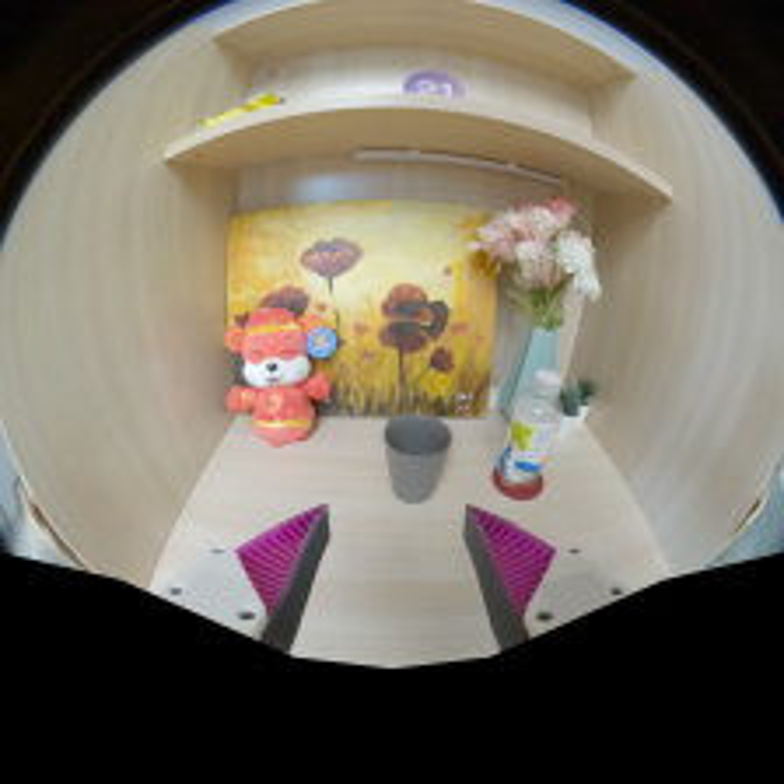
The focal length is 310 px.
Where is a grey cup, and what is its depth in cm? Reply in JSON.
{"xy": [418, 446], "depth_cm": 43.7}
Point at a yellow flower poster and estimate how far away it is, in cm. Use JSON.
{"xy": [407, 299], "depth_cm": 51.2}
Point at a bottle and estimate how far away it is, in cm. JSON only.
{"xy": [533, 414], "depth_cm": 36.3}
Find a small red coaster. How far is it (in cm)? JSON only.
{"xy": [512, 491], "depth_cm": 42.2}
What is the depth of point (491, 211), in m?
0.462
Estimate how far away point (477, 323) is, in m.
0.525
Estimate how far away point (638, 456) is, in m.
0.386
